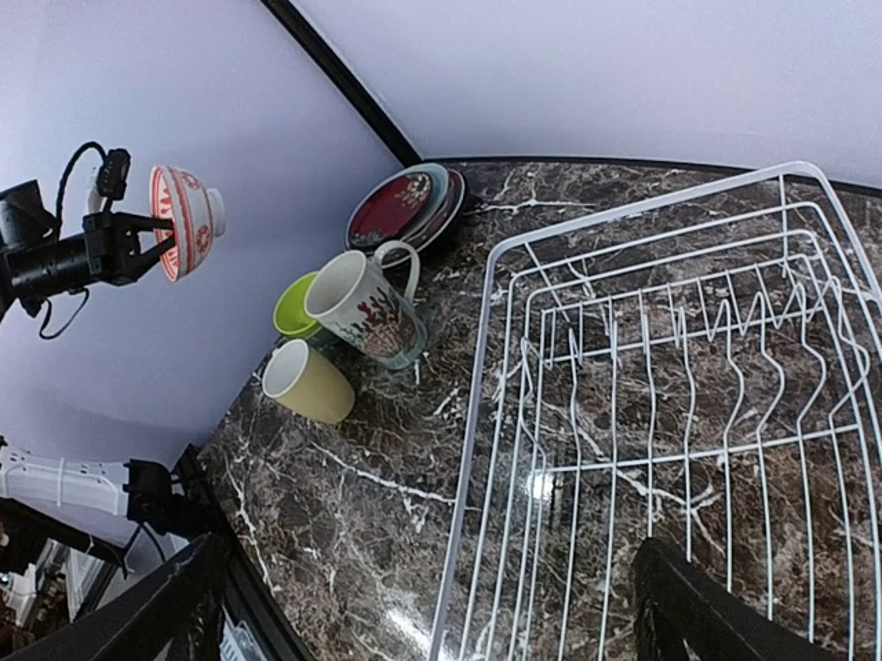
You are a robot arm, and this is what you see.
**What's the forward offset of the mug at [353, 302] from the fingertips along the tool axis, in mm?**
397 millimeters

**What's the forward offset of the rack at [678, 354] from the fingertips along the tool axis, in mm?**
280 millimeters

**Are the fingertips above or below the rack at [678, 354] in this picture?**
below

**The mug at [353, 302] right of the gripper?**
no

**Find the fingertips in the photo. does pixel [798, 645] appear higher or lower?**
lower

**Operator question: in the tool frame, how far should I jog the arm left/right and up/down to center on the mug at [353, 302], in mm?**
80 millimeters to the left / 98 millimeters down

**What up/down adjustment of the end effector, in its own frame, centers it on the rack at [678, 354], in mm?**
99 millimeters down

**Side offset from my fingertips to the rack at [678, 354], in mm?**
226 millimeters to the right

